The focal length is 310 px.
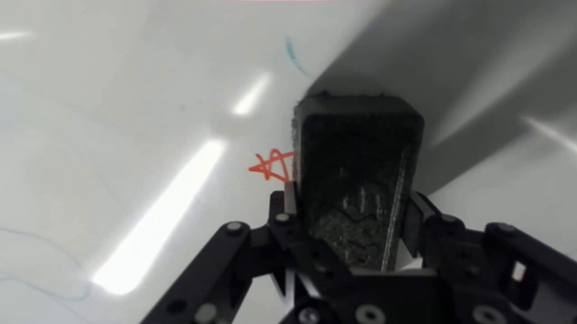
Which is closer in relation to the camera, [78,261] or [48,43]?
[48,43]

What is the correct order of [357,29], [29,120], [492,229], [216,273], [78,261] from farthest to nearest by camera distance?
[78,261]
[29,120]
[357,29]
[492,229]
[216,273]

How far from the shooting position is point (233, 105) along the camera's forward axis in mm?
159

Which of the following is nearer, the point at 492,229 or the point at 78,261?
the point at 492,229

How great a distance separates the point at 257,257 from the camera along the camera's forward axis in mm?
116

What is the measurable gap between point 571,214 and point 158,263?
0.252m

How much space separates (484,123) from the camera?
15.0cm

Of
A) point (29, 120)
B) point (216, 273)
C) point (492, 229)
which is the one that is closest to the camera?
point (216, 273)

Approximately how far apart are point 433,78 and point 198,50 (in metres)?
0.112

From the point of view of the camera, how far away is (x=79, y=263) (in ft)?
0.746

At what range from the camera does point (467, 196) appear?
16.8 cm

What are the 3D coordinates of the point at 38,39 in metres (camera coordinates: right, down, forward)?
(-0.123, -0.061, 0.155)

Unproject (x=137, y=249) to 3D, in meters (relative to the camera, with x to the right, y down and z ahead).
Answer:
(-0.102, 0.061, 0.214)

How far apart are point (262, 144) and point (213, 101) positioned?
34 millimetres

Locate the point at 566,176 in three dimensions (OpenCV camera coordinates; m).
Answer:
(0.143, 0.008, 0.157)

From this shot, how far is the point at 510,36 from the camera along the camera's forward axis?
131 millimetres

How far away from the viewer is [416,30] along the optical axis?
0.444 feet

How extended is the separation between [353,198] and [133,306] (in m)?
0.209

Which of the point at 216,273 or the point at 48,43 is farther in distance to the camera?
the point at 48,43

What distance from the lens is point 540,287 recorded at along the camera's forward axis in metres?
0.099

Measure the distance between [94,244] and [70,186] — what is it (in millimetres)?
47

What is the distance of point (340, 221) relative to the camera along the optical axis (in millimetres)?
140

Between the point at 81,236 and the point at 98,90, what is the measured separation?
0.362 feet
